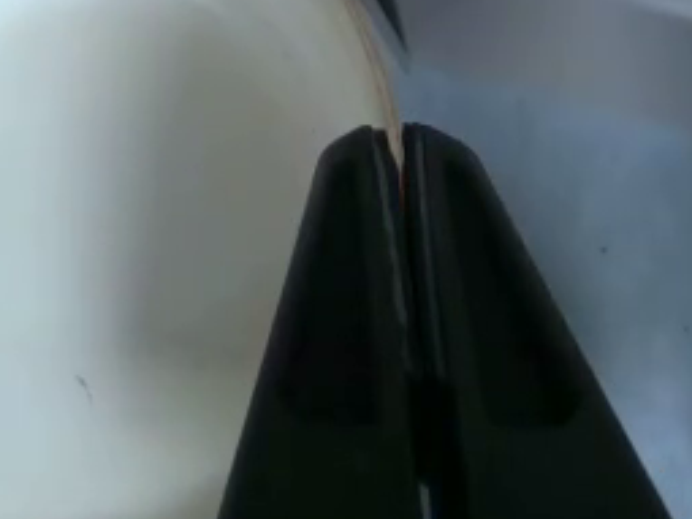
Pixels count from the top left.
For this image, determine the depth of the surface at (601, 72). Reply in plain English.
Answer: It's roughly 840mm from the lens.
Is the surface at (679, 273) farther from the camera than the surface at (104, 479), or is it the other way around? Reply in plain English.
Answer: the surface at (679, 273)
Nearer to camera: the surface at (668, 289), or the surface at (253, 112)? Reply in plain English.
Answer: It looks like the surface at (253, 112) is nearer.
